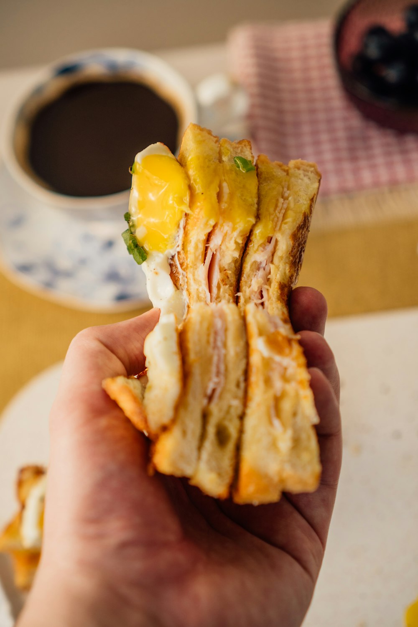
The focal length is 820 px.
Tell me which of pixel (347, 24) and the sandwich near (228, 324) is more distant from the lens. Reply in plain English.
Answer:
Pixel (347, 24), I'd say.
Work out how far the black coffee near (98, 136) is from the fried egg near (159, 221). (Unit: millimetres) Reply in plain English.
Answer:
I get 152 millimeters.
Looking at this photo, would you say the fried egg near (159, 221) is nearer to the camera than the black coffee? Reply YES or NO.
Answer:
YES.
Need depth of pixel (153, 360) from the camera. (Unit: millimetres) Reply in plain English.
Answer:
About 255 millimeters from the camera.
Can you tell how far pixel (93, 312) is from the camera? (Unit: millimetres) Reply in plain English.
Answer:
About 436 millimeters.
